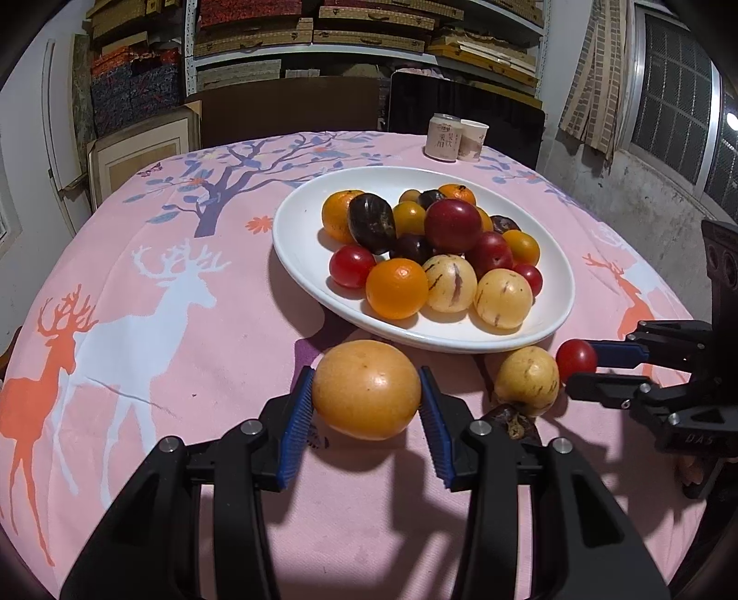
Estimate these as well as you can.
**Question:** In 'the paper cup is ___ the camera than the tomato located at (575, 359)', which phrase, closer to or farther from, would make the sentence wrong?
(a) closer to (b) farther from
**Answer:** a

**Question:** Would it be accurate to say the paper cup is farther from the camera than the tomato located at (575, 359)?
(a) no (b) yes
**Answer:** b

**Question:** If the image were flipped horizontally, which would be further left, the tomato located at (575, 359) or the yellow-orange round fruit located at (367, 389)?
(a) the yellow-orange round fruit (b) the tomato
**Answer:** b

